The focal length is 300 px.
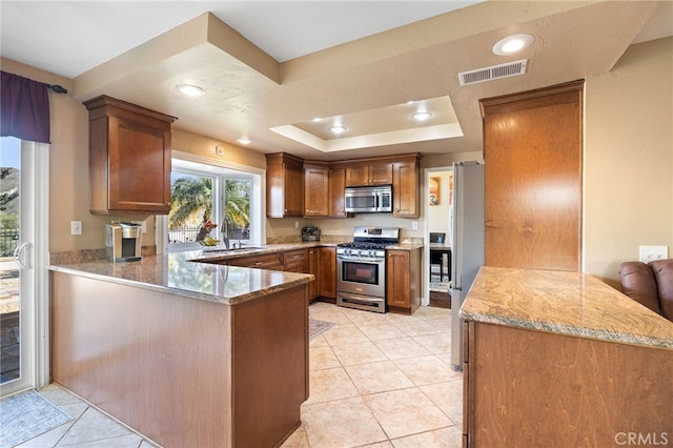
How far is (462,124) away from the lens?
9.92 ft

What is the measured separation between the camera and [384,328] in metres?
3.54

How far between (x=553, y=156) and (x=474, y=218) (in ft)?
2.18

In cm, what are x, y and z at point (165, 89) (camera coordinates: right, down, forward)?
(-127, -100, 225)

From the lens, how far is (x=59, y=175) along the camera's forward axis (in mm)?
2330

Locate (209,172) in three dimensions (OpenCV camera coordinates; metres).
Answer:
(-1.69, -0.68, 4.03)

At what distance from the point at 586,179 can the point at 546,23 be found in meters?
1.07

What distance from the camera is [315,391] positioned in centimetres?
223

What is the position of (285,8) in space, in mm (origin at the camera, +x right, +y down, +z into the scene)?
(-269, -1135, 1595)

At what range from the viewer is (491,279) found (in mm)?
1808

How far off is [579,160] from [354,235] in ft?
10.8

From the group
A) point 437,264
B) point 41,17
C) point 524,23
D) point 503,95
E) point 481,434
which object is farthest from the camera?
point 437,264

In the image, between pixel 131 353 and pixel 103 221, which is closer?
pixel 131 353

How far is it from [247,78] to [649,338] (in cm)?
233

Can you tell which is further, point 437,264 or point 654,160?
point 437,264

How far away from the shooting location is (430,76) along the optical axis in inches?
77.4

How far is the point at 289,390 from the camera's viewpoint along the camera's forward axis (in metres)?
1.74

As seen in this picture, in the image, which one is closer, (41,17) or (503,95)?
(41,17)

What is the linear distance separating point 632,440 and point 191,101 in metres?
3.13

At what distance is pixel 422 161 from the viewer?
4551mm

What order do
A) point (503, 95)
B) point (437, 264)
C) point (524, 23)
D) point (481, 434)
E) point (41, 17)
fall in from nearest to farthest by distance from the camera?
1. point (481, 434)
2. point (524, 23)
3. point (41, 17)
4. point (503, 95)
5. point (437, 264)

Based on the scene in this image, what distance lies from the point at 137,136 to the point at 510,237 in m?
3.14

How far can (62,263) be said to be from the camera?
233 centimetres
